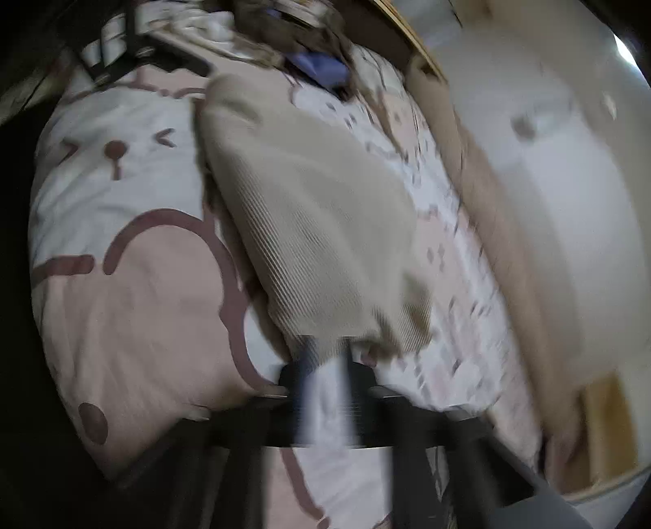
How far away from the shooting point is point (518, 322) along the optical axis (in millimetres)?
827

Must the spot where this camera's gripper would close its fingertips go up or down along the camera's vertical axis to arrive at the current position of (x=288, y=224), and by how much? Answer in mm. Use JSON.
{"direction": "up", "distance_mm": 75}

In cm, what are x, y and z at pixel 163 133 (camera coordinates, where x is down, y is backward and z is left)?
(-12.3, -15.2, 13.9)

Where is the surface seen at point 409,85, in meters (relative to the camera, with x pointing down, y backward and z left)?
(-0.859, -0.827, -0.359)

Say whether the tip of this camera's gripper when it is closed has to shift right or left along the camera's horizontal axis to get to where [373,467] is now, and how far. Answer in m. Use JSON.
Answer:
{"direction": "right", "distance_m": 0.038}

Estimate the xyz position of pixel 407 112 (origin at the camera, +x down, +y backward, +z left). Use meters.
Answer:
(-0.565, -0.681, -0.269)

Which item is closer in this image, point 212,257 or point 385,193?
point 212,257

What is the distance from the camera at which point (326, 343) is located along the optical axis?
17.5 centimetres

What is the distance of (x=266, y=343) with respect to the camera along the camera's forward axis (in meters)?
0.16

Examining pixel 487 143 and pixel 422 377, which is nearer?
pixel 422 377

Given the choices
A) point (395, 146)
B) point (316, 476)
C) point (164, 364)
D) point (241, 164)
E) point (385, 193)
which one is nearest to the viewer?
point (164, 364)

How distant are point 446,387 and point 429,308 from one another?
0.470ft

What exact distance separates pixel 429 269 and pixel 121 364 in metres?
0.43

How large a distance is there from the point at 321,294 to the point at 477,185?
100.8cm

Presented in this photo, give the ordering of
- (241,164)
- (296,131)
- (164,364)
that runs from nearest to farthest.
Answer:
(164,364) < (241,164) < (296,131)

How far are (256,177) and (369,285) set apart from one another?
127mm

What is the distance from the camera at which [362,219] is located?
0.765 feet

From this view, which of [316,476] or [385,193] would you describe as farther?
[385,193]

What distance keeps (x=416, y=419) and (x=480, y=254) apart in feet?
3.27

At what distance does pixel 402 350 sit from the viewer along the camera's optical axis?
0.23 metres

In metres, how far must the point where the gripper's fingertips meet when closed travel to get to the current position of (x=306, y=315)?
0.04

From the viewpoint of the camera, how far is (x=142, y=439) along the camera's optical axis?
0.08 metres

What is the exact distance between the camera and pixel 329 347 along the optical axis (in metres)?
0.18

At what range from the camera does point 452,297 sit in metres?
0.45

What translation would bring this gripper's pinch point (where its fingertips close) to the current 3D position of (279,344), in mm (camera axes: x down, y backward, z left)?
(8, -37, 34)

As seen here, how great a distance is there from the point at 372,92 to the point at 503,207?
76.4 centimetres

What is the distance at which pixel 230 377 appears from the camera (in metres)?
0.13
